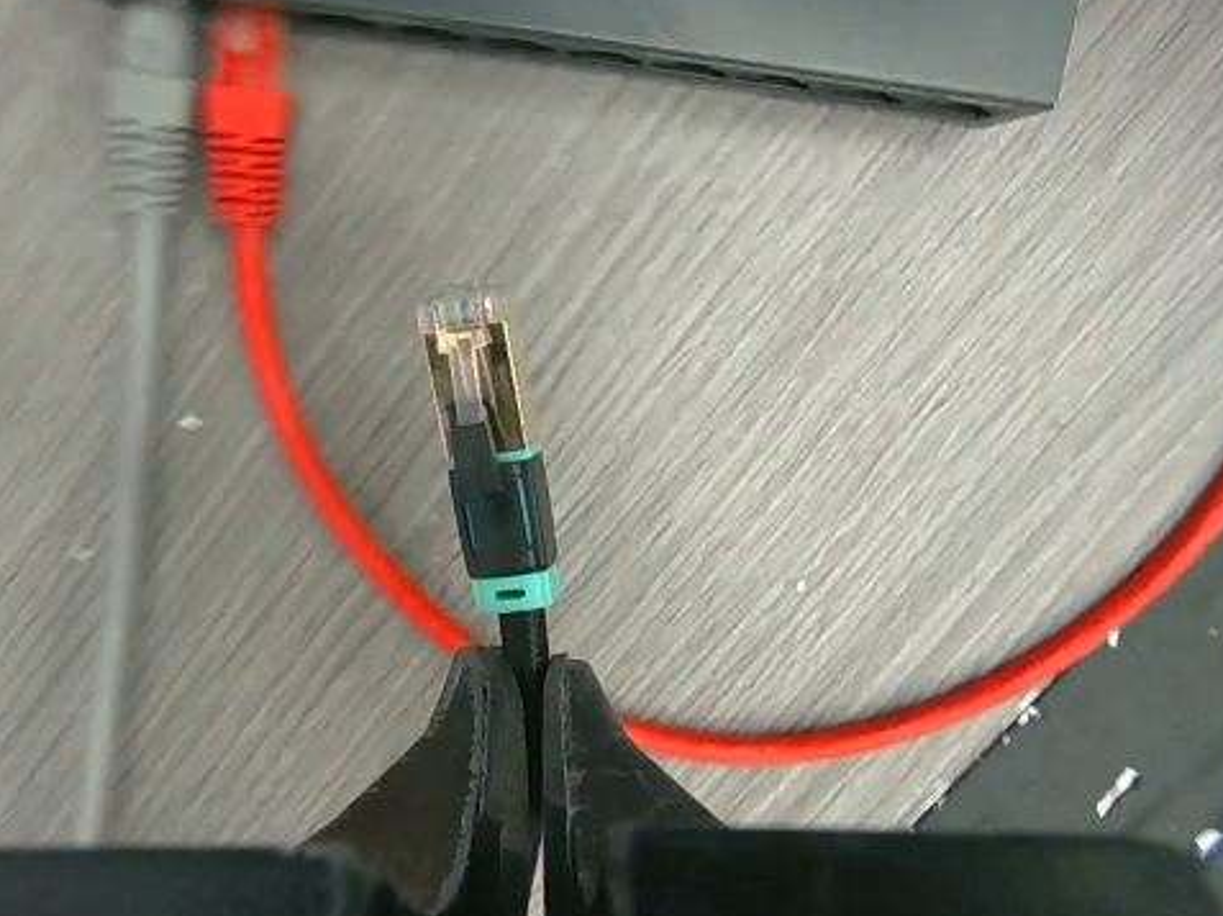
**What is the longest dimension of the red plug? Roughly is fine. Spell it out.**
three centimetres

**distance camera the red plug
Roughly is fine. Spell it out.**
sixteen centimetres

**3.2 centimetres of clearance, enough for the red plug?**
yep

